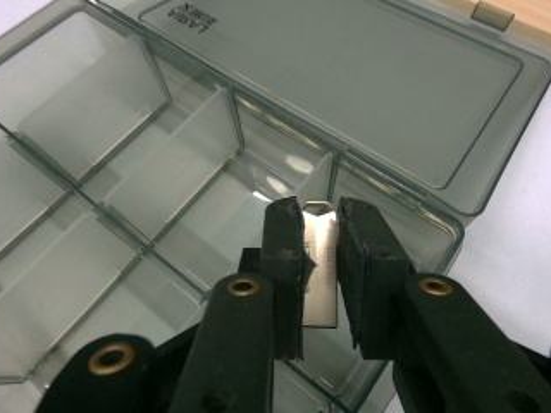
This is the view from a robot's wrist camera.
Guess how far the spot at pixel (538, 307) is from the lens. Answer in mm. The spot at pixel (538, 307) lies at roughly 141 millimeters from the camera.
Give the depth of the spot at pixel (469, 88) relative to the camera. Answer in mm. The spot at pixel (469, 88) has a depth from the camera of 178 millimeters.
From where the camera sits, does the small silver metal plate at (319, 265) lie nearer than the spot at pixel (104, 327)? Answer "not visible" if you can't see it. yes
